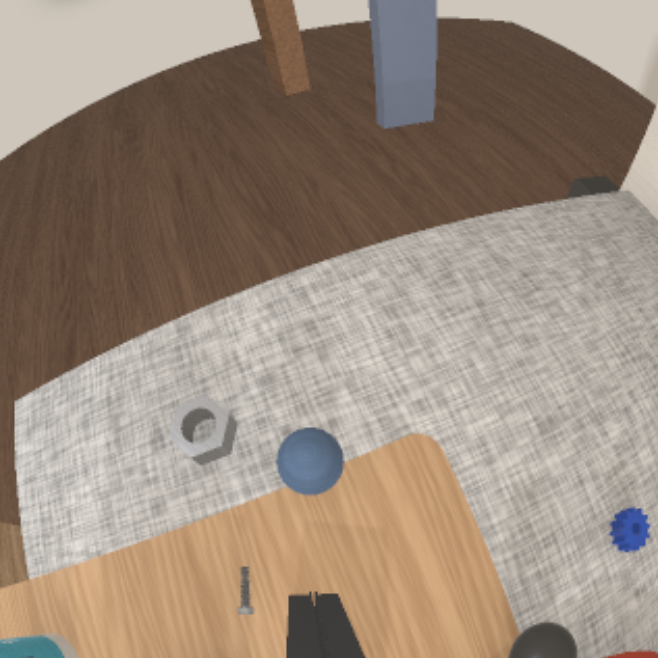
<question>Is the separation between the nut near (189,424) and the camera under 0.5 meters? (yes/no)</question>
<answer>yes</answer>
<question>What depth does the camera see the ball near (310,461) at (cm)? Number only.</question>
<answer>20.2</answer>
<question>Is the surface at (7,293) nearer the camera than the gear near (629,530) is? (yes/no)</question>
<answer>no</answer>
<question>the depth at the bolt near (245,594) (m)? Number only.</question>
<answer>0.189</answer>
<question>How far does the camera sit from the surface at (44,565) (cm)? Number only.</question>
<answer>20.2</answer>
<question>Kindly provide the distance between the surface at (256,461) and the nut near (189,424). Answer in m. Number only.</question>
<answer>0.053</answer>
